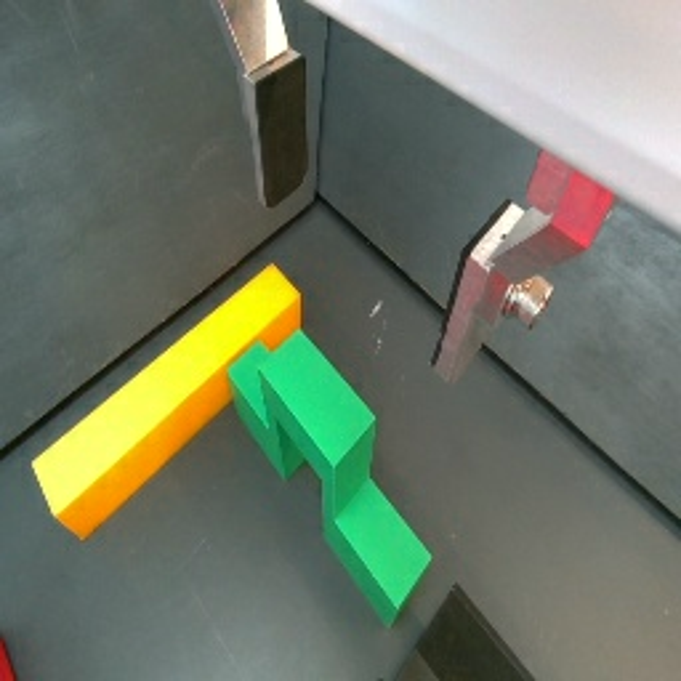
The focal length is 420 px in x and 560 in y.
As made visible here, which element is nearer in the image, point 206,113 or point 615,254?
point 615,254

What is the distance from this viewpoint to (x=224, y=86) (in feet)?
1.244

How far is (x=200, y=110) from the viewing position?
0.369m

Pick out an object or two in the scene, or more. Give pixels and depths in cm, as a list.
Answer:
- green stepped block [325, 461]: 20.7 cm

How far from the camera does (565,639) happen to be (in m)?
0.257

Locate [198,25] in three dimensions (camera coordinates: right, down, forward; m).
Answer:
(-0.115, -0.204, 0.352)

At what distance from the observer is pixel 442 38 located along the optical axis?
6.6 centimetres

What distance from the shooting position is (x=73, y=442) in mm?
274

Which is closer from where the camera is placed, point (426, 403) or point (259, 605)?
point (259, 605)

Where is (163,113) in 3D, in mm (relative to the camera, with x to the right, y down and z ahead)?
(-143, -146, 350)

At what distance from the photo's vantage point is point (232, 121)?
387mm

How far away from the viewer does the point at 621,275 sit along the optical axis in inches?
10.61

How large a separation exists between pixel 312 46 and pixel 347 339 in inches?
7.55

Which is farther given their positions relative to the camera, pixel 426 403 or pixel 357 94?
pixel 357 94

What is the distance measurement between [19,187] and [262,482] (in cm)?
24.0

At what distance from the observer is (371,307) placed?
38.1cm

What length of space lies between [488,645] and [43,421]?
1.099ft

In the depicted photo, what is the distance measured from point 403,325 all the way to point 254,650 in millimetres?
223
